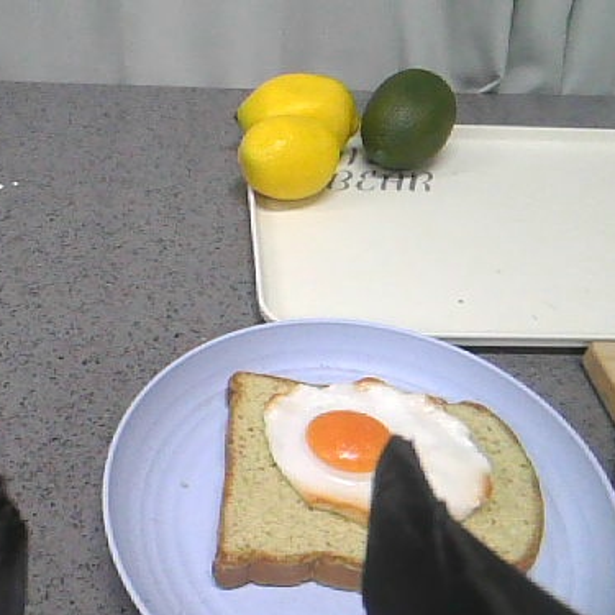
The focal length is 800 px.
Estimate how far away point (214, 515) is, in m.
0.367
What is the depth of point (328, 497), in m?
0.346
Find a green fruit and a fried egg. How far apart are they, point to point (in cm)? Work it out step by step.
Green fruit: at (410, 113), depth ≈ 58.3 cm
Fried egg: at (330, 433), depth ≈ 36.5 cm
Offset across the image ≈ 22.8 cm
Depth offset = 58.3 - 36.5 = 21.8 cm
Straight-line distance = sqrt(offset across the image^2 + depth offset^2) = sqrt(22.8^2 + 21.8^2) = 31.5 cm
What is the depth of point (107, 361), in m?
0.451
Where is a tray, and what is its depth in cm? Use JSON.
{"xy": [533, 236], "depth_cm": 56.0}
